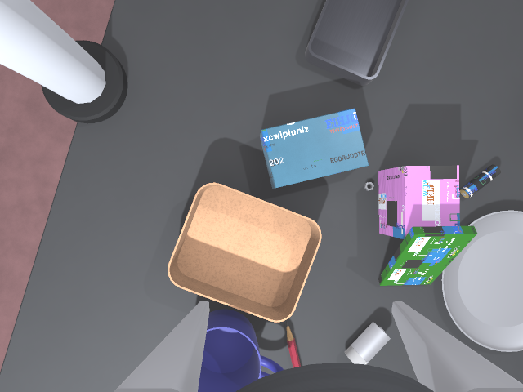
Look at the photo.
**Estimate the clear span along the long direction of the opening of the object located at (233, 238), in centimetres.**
13.7 cm.

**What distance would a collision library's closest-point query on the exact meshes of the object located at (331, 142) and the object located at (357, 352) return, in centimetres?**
18.1 cm.

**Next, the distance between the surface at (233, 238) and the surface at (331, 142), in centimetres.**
15.7 cm.

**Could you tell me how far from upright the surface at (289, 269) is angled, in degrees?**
90°.

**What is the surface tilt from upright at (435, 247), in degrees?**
37°.

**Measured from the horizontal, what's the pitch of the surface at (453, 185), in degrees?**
0°.

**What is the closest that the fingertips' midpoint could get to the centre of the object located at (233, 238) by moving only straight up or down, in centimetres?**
2.5 cm.

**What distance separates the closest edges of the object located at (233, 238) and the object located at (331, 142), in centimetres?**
1.7 cm.

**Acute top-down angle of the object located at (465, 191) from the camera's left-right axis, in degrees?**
37°.

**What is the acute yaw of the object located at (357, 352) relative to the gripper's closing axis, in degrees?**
46°.

